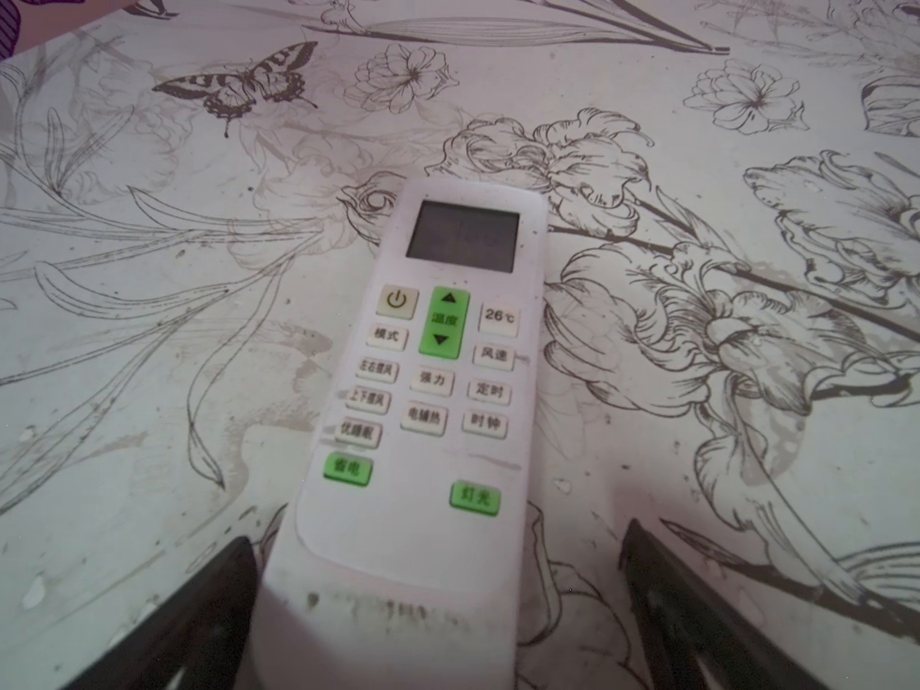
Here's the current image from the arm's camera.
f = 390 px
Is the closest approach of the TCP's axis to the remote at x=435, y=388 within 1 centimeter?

no

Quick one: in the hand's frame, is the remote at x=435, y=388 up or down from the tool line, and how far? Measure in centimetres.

up by 3 centimeters

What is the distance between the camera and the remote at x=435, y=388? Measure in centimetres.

10 centimeters

